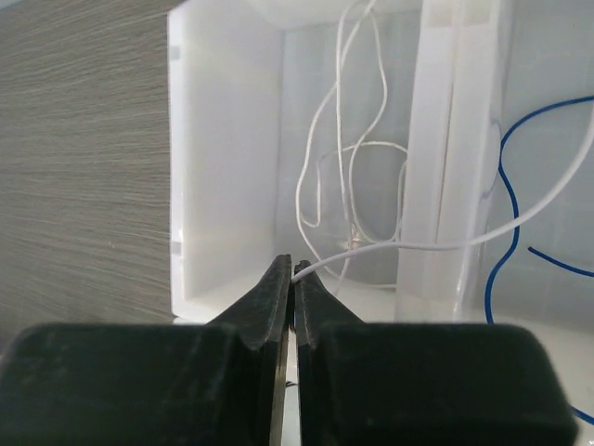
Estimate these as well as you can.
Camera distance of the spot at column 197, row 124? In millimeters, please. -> Depth: 166 mm.
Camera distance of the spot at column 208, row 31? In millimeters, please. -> Depth: 161 mm.
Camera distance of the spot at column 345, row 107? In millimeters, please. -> Depth: 199 mm.
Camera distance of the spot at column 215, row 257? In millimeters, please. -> Depth: 184 mm.
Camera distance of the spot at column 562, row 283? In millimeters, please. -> Depth: 161 mm.
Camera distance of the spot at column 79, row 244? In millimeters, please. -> Depth: 358 mm.
